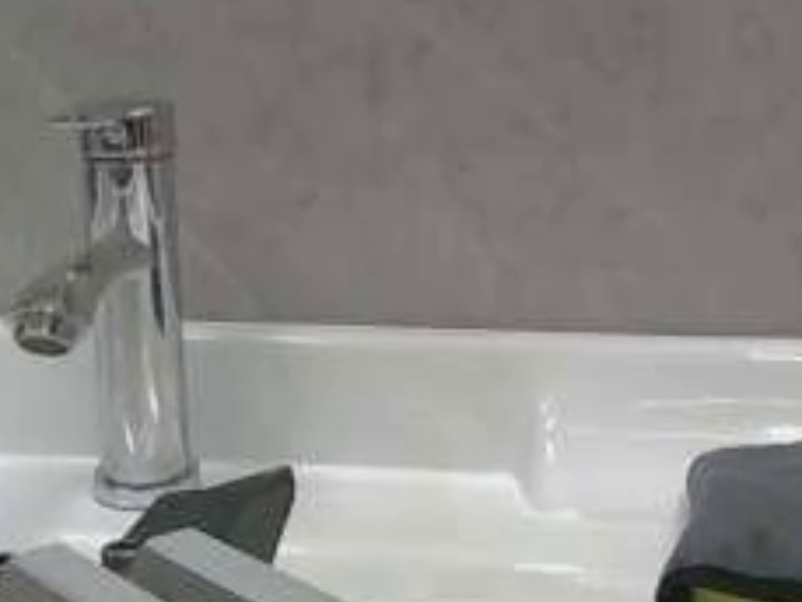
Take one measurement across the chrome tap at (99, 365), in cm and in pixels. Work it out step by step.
Actual span ≈ 19.2 cm
Edge pixels: (84, 111), (108, 506)
Span in pixels = √((108 − 84)² + (506 − 111)²) = 396 px
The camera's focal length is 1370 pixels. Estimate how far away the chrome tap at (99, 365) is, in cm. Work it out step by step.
Depth = focal length × actual span ÷ span in pixels = 1370 × 19.2 ÷ 396 = 66.4 cm
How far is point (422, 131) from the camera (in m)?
0.699
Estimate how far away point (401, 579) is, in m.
0.594
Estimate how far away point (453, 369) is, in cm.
68.6
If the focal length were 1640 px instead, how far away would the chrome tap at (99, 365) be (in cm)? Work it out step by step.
Depth = focal length × actual span ÷ span in pixels = 1640 × 19.2 ÷ 396 = 79.5 cm
